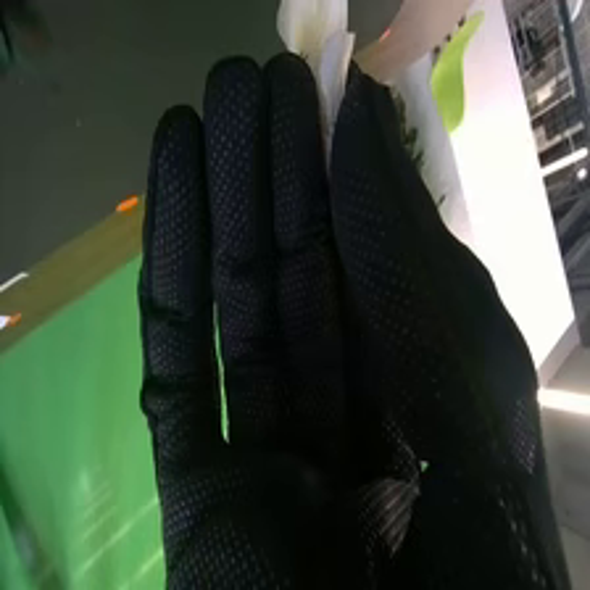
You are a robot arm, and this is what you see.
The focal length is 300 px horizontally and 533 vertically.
- Need depth of the spot at (517,246) from the camera. No need to be exact.
- The depth is 2.9 m.
- Let me know the depth of the spot at (536,269). No need to be exact.
- 2.9 m.
- Taking the spot at (127,198) as the closer one, how much farther is the spot at (485,104)? No need to be exact.
- That's about 2.5 m.
- How far is the spot at (125,159) from me, looking through this camera? No need to be exact.
- That's 0.2 m.
